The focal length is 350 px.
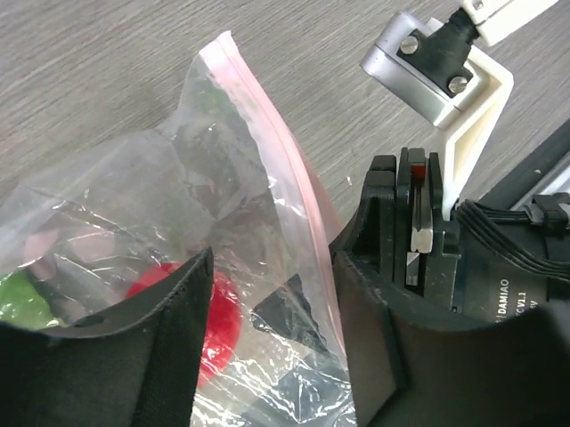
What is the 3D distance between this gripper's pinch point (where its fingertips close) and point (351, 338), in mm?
46

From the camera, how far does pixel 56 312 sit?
0.737 ft

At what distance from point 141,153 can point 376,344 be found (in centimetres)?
21.0

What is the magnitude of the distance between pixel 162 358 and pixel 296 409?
24.2 cm

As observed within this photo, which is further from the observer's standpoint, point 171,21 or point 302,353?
point 302,353

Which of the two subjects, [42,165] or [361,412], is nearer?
[361,412]

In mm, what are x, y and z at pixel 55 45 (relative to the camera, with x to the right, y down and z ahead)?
(-150, -110, 225)

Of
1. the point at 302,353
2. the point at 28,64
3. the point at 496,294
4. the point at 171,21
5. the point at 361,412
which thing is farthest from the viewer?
the point at 302,353

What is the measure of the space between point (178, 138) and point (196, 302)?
0.536 feet

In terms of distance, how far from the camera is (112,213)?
0.238 m

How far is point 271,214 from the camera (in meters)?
0.269

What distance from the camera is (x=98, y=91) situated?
0.765ft

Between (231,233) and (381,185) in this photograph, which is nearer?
(381,185)

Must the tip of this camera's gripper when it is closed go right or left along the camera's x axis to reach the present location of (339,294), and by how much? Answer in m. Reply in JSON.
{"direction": "right", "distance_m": 0.025}

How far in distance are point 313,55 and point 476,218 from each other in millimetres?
197

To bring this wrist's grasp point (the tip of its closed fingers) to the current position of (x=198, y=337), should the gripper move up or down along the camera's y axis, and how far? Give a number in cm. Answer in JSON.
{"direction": "down", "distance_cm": 2.4}

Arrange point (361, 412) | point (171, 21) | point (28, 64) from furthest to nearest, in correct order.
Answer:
point (171, 21) > point (28, 64) > point (361, 412)

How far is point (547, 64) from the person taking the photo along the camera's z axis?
356 mm

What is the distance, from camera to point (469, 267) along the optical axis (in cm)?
13.6

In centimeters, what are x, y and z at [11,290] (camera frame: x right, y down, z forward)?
(-16.7, 4.6, 21.0)

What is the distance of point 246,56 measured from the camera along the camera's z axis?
26.2cm

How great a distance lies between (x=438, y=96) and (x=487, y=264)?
67 millimetres

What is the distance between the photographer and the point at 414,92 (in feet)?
0.389

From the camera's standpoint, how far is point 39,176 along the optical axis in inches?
8.86

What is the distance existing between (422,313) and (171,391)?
0.066m

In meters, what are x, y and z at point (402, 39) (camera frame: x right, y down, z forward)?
(0.038, -0.058, 0.114)

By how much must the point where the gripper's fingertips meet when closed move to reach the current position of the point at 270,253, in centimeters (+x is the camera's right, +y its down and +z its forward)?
(-0.9, 1.2, 12.3)
